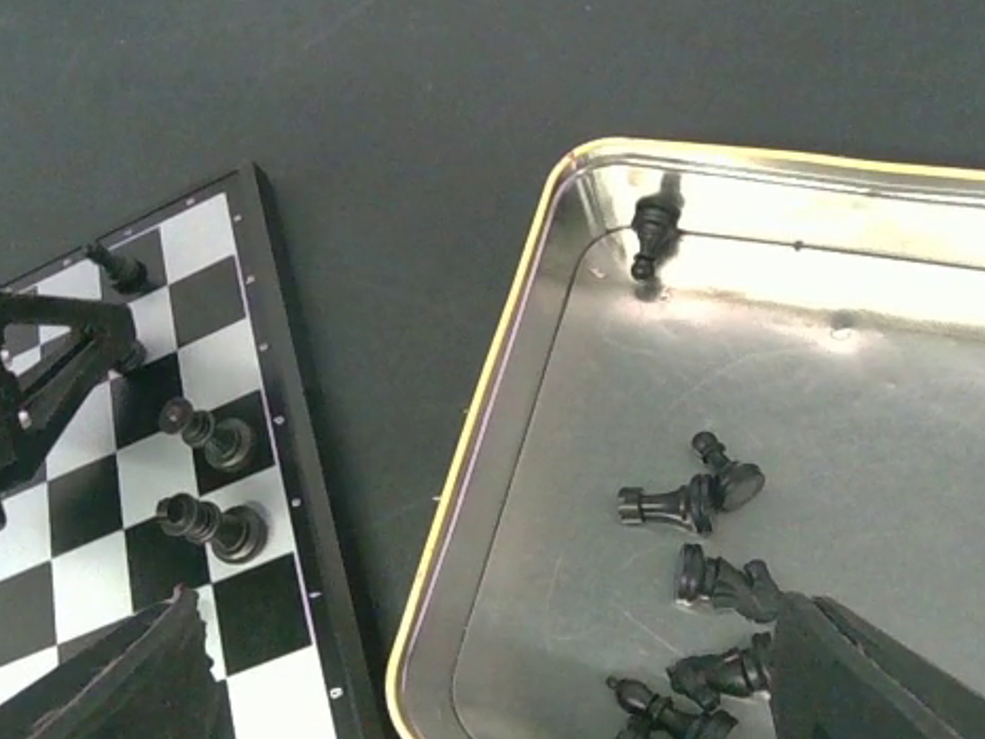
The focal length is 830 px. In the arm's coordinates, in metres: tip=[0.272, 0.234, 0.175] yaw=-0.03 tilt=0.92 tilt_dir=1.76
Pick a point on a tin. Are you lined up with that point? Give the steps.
Tin: pixel (981, 375)
Spot straight below the gripper: (639, 698)
Gap right in the image ≈ 0.106 m
Gap up in the image ≈ 0.087 m
Image right, in the arm's axes = (cos(yaw), sin(yaw)) = (cos(-0.03), sin(-0.03)) = (1.000, -0.030)
Image up, in the arm's axes = (-sin(yaw), cos(yaw)) = (0.030, 1.000)
Move = gap right · image right + gap up · image up = 0.106 · (1.000, -0.030) + 0.087 · (0.030, 1.000) = (0.109, 0.084) m
Goal = tip + move = (0.272, 0.234) + (0.109, 0.084) = (0.381, 0.318) m
Length of the move = √(0.109² + 0.084²) = 0.138 m
Lined up (within 0.02 m)? 0.138 ≥ 0.02, so no
